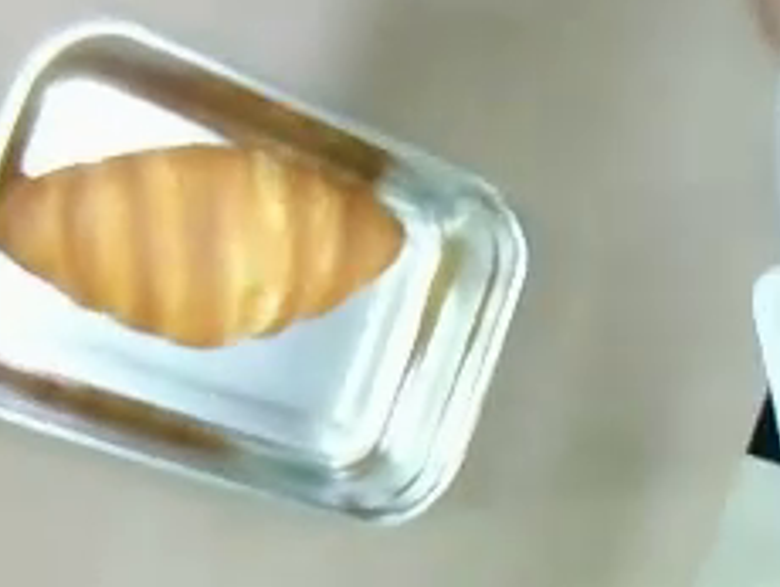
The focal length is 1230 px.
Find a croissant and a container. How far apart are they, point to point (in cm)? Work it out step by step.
Croissant: at (201, 245), depth ≈ 39.0 cm
Container: at (344, 415), depth ≈ 47.0 cm
Gap in the image plane ≈ 6.5 cm
Depth gap = 47.0 - 39.0 = 8.0 cm
Straight-line distance = √(gap in the image plane² + depth gap²) = √(6.5² + 8.0²) = 10.3 cm
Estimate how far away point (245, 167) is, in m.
0.394
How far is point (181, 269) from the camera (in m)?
0.390
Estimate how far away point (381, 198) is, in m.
0.444
